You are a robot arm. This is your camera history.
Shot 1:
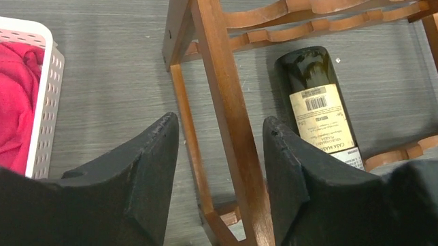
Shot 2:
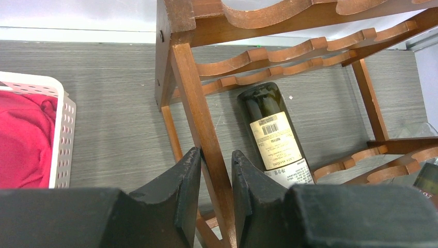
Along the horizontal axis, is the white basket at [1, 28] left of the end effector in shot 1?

yes

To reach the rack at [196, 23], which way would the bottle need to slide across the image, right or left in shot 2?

left

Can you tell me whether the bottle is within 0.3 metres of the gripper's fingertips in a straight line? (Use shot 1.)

yes

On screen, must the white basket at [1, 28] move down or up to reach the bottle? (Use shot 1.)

down

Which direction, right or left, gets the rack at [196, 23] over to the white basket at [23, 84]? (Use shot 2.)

left

